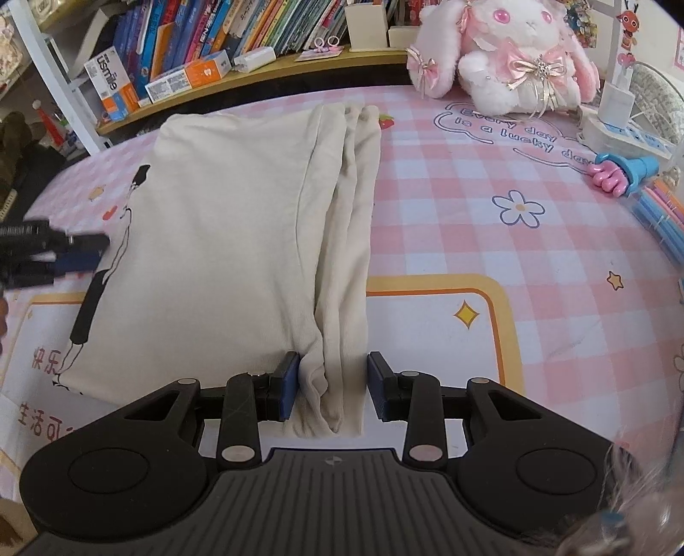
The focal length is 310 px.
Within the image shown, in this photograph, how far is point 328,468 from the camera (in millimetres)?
53

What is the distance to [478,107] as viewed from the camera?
0.280 metres

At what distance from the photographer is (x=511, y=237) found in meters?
0.196

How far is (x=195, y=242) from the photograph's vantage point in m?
0.196

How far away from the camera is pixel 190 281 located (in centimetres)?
18.2

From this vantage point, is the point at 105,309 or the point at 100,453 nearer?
the point at 100,453

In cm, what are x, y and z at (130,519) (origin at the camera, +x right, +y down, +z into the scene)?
(-3.3, 3.8, 3.4)

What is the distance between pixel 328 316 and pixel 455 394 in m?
0.078

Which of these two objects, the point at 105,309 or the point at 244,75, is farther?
the point at 244,75

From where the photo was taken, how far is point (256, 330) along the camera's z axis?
0.160 m

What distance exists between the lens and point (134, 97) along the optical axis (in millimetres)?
435

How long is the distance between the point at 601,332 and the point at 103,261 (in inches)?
14.45

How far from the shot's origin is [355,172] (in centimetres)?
20.0

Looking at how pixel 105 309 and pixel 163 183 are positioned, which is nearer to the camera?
pixel 105 309

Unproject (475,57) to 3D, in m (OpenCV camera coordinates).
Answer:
(0.150, -0.236, 0.245)

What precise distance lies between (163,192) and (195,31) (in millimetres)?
374

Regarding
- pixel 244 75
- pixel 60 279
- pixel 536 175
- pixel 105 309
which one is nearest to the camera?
pixel 105 309

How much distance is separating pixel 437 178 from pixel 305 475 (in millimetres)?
242

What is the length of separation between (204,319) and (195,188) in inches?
4.37

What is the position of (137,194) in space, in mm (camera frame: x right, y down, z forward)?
(-166, -77, 231)

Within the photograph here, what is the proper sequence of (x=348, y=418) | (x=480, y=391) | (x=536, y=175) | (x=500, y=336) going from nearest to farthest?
(x=480, y=391), (x=348, y=418), (x=500, y=336), (x=536, y=175)

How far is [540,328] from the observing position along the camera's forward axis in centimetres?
15.8

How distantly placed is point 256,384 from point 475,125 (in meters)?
0.319
